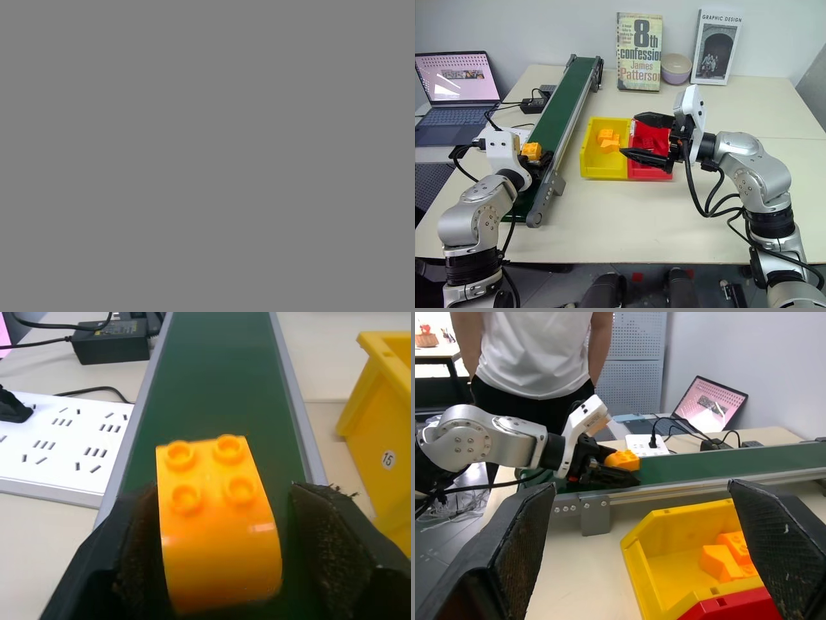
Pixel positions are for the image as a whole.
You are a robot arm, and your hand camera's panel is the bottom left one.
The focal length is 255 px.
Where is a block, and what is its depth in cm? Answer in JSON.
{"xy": [214, 516], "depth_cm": 7.4}
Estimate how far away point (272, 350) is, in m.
0.175
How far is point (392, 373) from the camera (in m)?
0.143
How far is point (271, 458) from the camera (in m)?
0.114
